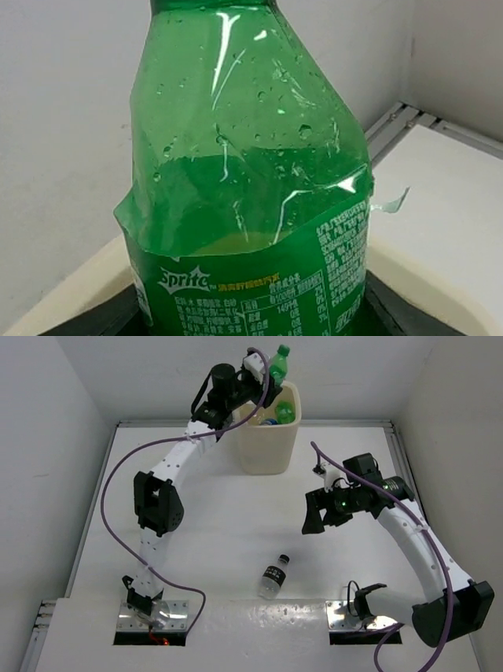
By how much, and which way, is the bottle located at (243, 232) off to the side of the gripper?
0.1 cm to the left

